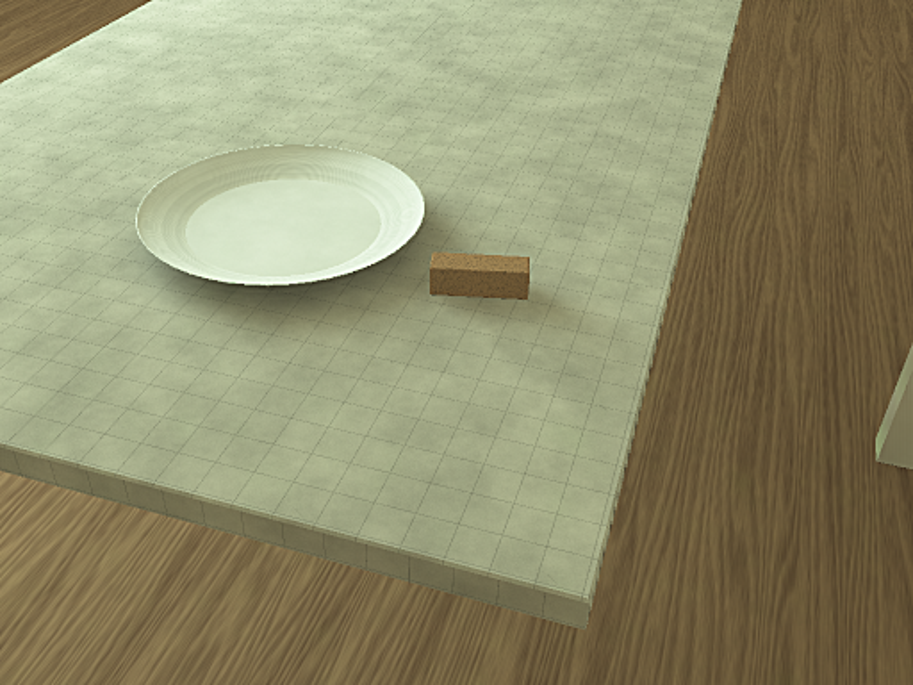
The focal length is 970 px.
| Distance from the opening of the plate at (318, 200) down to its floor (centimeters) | 1.9 |
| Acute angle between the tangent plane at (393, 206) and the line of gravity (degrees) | 69 |
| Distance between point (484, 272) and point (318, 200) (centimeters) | 22.8 |
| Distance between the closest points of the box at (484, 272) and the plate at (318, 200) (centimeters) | 3.1 |
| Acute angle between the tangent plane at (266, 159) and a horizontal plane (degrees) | 25 |
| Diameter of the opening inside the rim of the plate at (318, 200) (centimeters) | 26.7 |
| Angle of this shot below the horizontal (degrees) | 37 |
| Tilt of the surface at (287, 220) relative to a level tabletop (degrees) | 0 |
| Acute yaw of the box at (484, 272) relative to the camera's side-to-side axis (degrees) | 3 |
